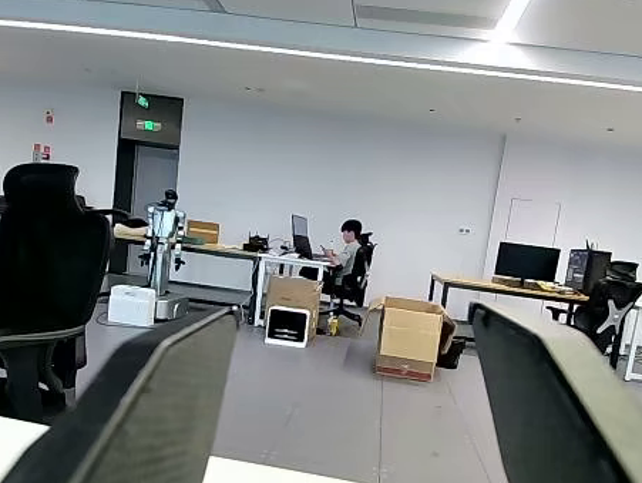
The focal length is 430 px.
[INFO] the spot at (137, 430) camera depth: 0.065 metres
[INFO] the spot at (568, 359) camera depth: 0.063 metres
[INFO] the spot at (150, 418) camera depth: 0.068 metres
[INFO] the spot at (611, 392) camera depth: 0.058 metres
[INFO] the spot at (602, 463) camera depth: 0.050 metres
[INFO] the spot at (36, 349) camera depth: 1.078 metres
